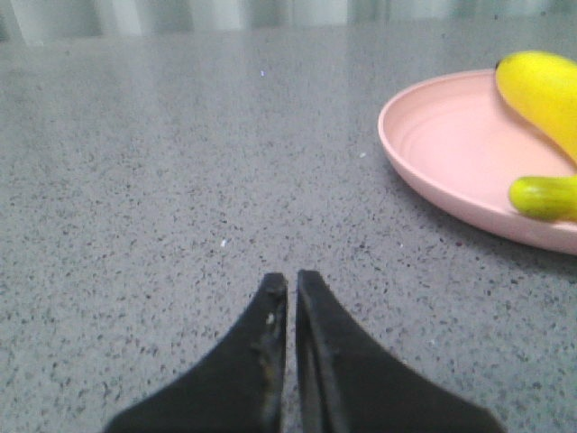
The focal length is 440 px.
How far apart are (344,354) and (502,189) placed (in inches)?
8.30

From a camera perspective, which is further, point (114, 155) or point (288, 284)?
point (114, 155)

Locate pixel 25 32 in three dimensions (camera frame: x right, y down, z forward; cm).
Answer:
(-36.3, -22.8, 61.8)

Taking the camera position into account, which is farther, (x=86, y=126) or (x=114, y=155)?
(x=86, y=126)

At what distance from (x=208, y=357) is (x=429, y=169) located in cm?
22.3

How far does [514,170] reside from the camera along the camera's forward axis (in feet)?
0.881

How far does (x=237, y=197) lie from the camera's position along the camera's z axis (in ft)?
0.856

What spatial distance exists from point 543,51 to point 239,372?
0.543 meters

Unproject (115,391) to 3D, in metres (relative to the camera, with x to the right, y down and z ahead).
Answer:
(-0.061, 0.067, 0.157)

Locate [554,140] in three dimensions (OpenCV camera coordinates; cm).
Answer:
(16.6, -3.7, 28.1)

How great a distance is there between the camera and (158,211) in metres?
0.251

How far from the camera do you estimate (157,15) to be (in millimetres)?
641

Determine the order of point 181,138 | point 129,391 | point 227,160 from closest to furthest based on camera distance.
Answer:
point 129,391
point 227,160
point 181,138

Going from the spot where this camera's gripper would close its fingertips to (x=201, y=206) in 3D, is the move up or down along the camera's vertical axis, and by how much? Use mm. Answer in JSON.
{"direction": "up", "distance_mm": 29}

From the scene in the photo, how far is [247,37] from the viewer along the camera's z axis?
604mm

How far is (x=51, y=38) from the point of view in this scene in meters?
0.629

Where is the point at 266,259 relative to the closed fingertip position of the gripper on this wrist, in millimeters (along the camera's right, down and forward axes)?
(-11, -4, 97)

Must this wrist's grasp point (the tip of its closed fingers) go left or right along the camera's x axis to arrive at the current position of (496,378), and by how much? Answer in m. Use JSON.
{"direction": "right", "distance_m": 0.073}

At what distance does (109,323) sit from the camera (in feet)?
0.600

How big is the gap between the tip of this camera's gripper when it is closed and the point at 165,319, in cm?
8.5

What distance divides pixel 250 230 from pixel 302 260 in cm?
3.6

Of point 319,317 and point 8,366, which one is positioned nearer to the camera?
point 319,317

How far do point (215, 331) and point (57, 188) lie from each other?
0.163m

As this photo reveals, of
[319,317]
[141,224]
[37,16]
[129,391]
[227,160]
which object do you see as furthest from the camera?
[37,16]

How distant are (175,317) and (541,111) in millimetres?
241

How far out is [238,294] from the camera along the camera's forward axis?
0.194 meters

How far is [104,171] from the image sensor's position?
0.294 m
